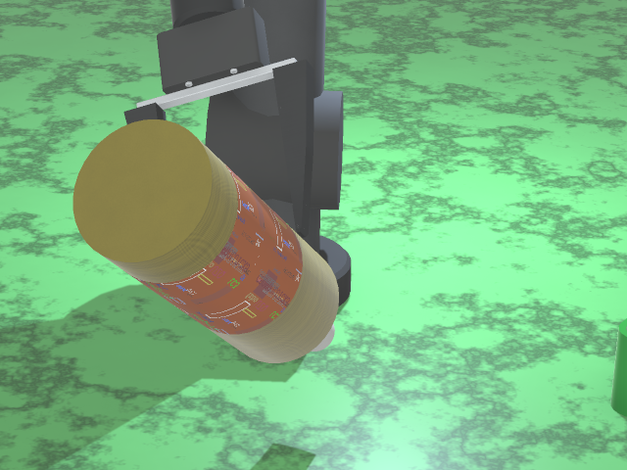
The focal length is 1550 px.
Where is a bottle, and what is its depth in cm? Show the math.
Location: (205, 241)
Opposite edges: (163, 297), (258, 196)
Apparent size = √((258 - 163)² + (297 - 196)²) = 139 px
Physical size ≈ 8.5 cm
Depth = focal length × physical size / apparent size = 1550 × 8.5 / 139 = 94.8 cm
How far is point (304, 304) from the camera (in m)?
1.028
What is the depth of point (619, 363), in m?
1.178
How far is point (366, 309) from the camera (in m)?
1.353
